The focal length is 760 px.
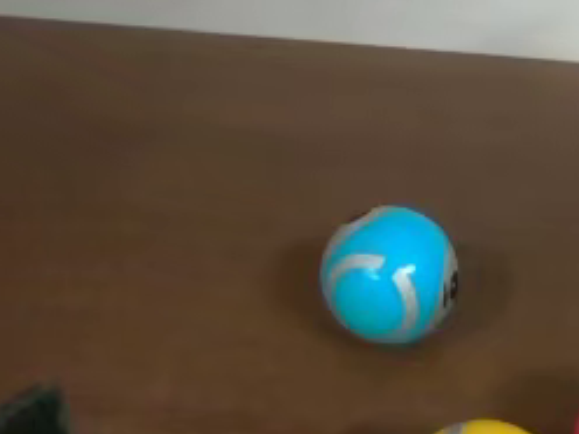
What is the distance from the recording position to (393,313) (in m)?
0.318

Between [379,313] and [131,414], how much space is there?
0.107 metres

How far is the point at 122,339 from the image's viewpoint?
0.370 metres

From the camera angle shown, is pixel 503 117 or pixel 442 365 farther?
pixel 503 117

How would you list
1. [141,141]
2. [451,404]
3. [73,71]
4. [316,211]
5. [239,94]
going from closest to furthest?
[451,404]
[316,211]
[141,141]
[239,94]
[73,71]

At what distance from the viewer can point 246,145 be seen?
50.9 cm

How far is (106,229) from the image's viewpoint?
17.32 inches

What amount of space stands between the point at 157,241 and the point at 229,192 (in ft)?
0.183

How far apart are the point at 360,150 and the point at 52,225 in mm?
184

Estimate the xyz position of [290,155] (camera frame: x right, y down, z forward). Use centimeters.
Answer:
(0.2, -4.0, 49.4)

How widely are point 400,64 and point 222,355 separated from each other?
33.2cm

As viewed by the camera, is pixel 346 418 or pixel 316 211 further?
pixel 316 211

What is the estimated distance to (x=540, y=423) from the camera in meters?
0.304

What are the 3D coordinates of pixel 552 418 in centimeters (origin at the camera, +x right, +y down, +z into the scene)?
(10.7, 8.4, 30.4)

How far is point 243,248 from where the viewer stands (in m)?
0.418

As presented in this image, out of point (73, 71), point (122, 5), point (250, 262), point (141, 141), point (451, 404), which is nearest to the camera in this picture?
point (451, 404)

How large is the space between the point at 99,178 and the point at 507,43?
1.097ft

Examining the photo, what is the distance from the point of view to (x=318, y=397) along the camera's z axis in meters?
0.328

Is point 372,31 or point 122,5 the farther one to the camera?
point 122,5

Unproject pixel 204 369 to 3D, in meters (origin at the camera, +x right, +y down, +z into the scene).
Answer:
(-0.035, 0.066, 0.349)

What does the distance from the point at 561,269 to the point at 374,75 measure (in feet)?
0.845

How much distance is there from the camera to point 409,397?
0.322 metres

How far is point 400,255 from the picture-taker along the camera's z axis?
31.7cm
